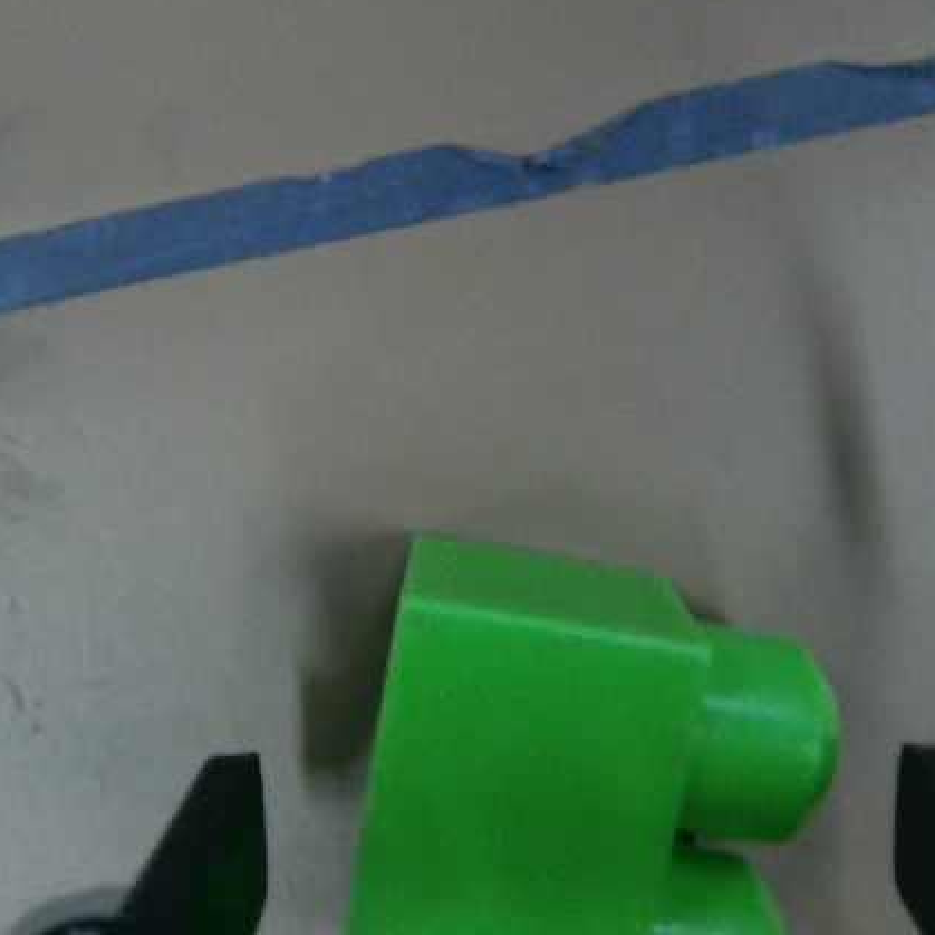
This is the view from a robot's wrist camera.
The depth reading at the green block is 4.8 inches.
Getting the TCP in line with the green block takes 0.2 inches to the left and 0.8 inches up.
